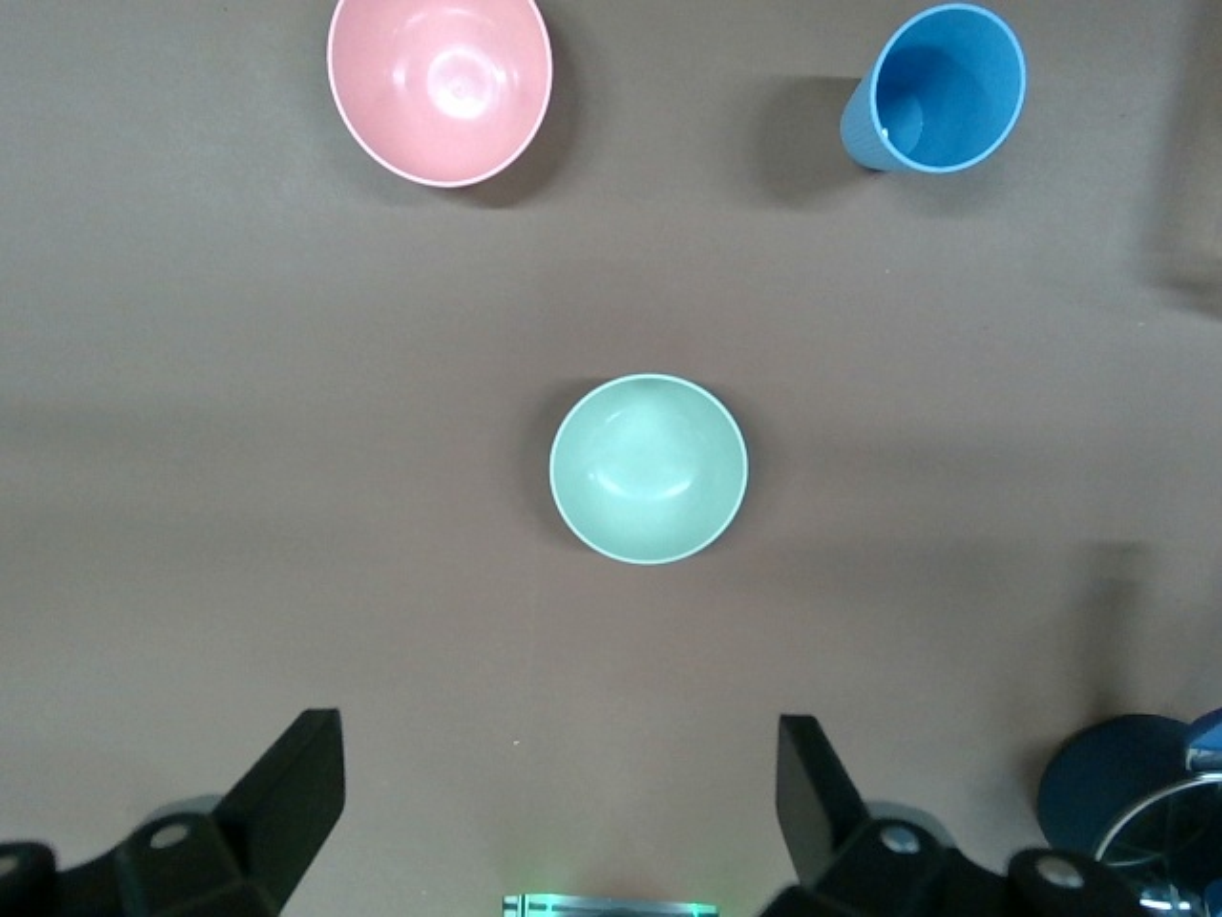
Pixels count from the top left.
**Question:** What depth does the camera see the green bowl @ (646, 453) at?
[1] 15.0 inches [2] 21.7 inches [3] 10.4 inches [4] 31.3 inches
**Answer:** 2

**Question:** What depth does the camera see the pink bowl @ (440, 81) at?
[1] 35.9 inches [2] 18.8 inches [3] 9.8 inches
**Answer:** 2

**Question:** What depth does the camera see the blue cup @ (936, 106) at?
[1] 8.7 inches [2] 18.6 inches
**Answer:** 2

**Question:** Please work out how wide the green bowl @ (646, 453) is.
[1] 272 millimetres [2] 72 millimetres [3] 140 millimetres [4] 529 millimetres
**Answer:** 3

